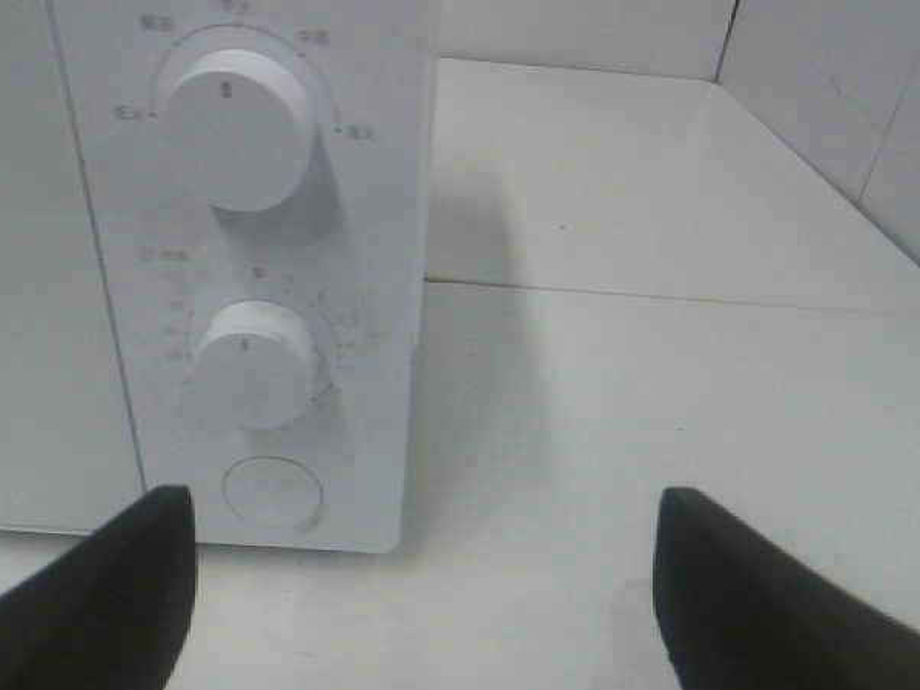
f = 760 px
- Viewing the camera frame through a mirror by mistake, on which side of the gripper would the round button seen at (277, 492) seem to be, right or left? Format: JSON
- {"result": "right"}
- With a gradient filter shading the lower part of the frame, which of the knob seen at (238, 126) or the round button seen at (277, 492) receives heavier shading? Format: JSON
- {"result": "the round button"}
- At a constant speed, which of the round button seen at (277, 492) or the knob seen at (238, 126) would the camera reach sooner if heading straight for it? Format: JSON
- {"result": "the knob"}
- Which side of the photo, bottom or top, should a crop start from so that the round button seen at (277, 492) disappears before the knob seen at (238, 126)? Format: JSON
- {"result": "bottom"}
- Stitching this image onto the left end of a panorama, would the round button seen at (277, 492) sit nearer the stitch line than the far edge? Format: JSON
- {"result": "no"}
